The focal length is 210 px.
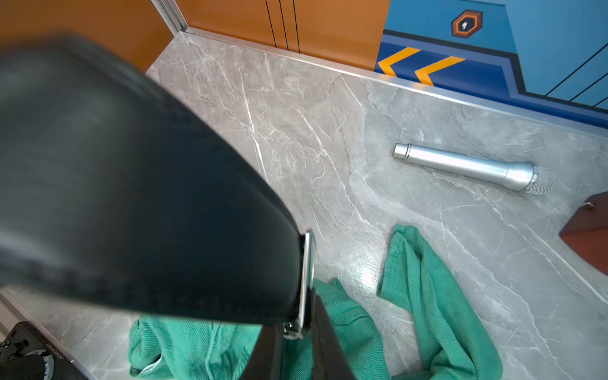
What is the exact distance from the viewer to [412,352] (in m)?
0.311

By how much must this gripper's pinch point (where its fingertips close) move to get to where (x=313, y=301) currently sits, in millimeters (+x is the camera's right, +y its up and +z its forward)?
(6, 6, -8)

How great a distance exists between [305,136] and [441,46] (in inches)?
12.15

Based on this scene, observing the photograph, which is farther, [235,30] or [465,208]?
[235,30]

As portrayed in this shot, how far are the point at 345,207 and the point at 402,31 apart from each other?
346 millimetres

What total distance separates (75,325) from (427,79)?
0.840 meters

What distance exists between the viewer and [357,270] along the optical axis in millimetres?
358

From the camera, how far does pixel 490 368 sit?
0.266m

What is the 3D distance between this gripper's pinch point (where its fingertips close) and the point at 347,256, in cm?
29.3

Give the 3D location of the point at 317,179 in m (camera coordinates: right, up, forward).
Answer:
(0.039, 0.010, 0.423)

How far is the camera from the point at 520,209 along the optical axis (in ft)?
1.178

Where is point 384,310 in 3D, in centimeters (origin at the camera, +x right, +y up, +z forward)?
(13.7, -18.3, 33.3)

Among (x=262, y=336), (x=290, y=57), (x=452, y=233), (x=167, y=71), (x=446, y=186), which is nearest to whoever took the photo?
(x=262, y=336)

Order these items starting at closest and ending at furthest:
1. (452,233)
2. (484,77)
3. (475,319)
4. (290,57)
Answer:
(475,319), (452,233), (484,77), (290,57)

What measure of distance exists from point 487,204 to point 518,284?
119mm

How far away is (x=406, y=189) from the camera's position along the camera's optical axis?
39.4 cm

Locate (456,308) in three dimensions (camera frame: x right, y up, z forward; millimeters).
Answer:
(222, -162, 298)

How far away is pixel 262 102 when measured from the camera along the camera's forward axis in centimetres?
50.7

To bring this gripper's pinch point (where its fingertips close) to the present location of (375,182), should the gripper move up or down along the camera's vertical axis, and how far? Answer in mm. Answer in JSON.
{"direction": "up", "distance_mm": 55}

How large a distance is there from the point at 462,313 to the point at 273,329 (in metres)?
0.345

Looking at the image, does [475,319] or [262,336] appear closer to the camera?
[262,336]

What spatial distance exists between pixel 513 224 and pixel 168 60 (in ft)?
2.811

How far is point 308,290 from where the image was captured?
0.092m

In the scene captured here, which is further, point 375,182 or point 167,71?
point 167,71

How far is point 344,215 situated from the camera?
39.2 centimetres

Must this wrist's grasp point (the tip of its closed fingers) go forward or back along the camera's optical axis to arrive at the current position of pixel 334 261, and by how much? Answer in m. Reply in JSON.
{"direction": "forward", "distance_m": 0.272}

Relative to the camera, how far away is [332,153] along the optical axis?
43.8 cm
